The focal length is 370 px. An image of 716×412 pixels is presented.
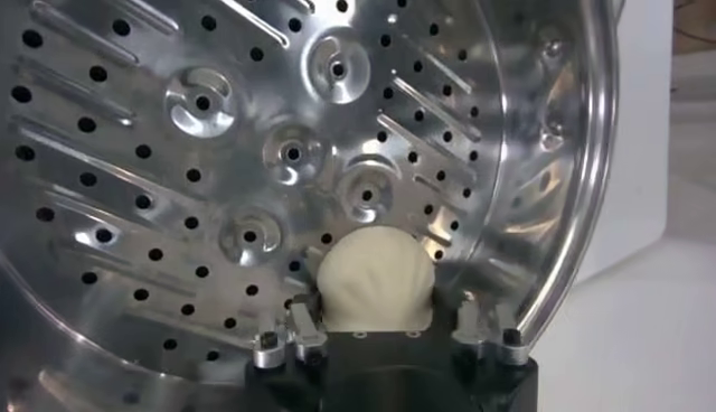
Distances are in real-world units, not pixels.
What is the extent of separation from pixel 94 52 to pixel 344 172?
0.426ft

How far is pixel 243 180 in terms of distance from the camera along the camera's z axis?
0.198 m

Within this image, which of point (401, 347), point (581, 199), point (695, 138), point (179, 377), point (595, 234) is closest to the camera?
point (401, 347)

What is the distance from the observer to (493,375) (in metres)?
0.143

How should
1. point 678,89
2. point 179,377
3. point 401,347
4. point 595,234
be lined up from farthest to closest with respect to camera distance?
point 678,89
point 595,234
point 179,377
point 401,347

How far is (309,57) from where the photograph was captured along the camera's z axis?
0.640ft

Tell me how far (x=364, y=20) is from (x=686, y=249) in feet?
2.104

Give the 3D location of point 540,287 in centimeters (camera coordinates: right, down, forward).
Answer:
(11.8, 4.8, 23.9)

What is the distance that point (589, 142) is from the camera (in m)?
0.189

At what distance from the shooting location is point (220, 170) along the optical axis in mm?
192

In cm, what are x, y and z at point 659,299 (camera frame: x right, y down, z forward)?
(39.8, 11.5, 48.6)

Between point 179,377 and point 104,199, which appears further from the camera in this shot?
point 179,377

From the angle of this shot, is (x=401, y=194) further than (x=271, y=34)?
Yes

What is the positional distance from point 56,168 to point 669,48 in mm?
670

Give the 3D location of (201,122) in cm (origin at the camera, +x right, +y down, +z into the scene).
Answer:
(-7.9, -4.5, 18.2)

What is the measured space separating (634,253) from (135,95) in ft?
2.204

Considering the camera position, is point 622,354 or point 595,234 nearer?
point 622,354

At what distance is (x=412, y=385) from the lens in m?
0.131

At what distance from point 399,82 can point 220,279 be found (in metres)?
0.160

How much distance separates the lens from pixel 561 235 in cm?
20.7

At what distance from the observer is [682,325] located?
44.1 centimetres

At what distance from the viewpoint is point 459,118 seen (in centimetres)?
23.6

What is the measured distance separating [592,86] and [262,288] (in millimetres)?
220
